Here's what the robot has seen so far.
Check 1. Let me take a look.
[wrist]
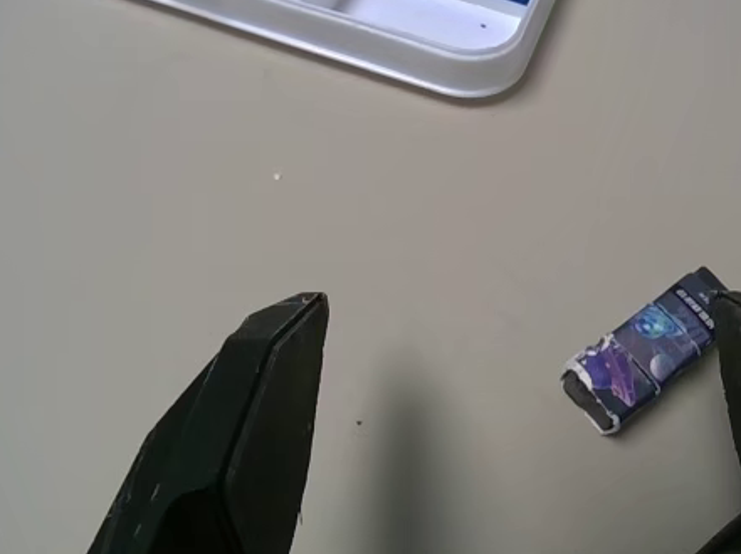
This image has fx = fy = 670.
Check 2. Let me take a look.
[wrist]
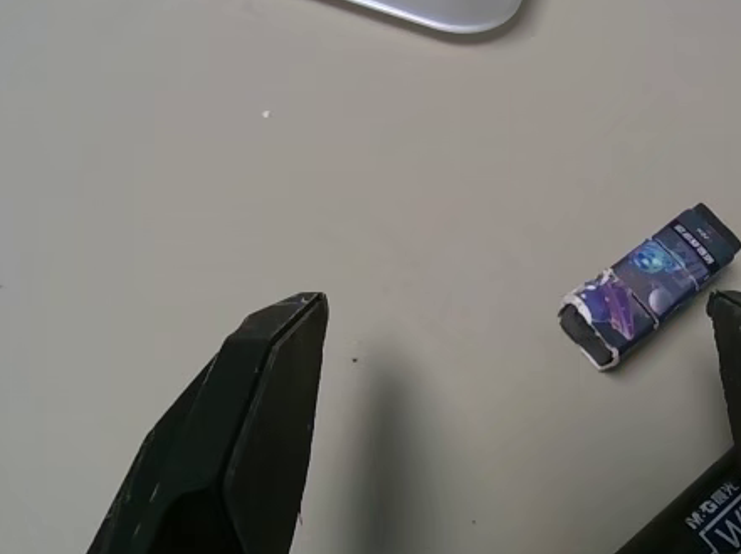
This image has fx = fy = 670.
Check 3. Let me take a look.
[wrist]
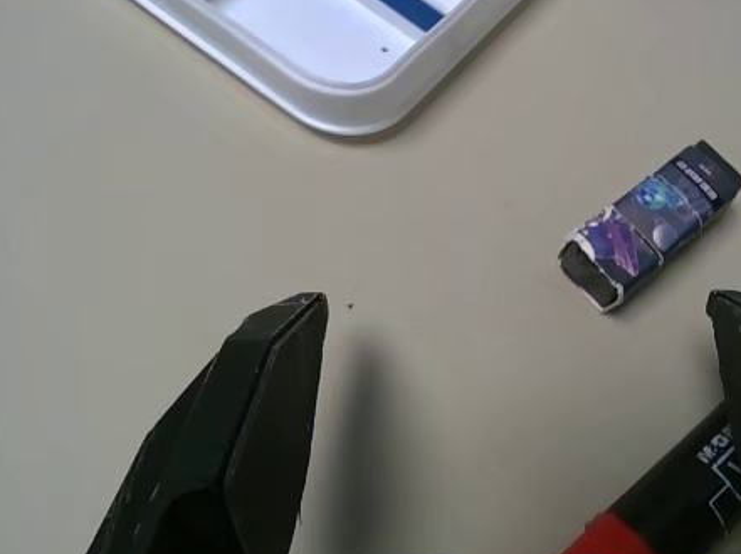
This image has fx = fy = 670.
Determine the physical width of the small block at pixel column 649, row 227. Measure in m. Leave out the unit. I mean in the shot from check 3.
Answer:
0.016
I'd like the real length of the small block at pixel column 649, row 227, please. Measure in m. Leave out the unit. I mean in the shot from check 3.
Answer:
0.045
